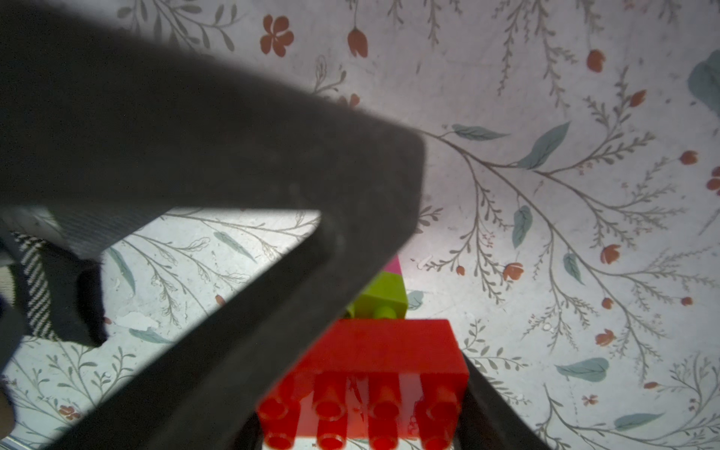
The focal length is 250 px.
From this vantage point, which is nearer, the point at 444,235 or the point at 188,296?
the point at 444,235

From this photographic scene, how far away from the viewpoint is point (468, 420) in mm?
73

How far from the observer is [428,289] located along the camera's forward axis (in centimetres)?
15.7

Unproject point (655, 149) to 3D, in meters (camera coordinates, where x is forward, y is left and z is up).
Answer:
(0.127, -0.151, 0.034)

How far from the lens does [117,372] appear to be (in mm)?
190

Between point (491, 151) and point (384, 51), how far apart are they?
0.235ft

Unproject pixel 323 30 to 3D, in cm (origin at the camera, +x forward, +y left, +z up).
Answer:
(11.9, 1.6, 8.4)

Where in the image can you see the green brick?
(383, 294)

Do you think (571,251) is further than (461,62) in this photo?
Yes

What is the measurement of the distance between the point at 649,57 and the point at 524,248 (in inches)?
3.88

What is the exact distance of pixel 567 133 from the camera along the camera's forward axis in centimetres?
12.7

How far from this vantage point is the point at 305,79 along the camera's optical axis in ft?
0.41

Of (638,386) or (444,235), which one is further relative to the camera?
(638,386)

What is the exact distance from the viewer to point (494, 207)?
0.14m

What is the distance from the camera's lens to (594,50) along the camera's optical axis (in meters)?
0.12

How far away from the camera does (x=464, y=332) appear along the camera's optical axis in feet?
0.54

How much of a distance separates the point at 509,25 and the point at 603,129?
0.07m

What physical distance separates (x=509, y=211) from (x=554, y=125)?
4.5cm
